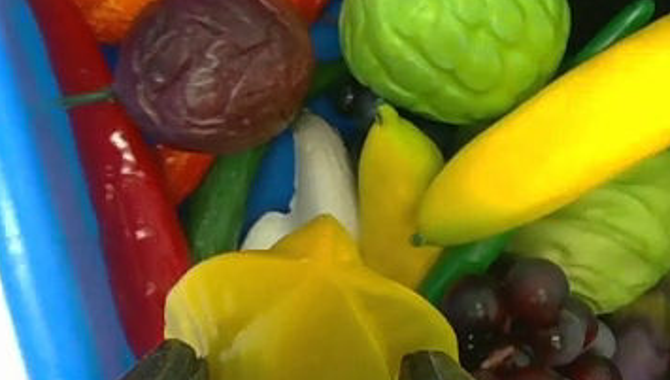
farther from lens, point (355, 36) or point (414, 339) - Point (355, 36)
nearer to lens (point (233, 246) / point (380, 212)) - Point (380, 212)
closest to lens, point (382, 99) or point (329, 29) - Point (382, 99)
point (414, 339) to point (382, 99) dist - 15.9 cm
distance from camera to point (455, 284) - 26.3 cm
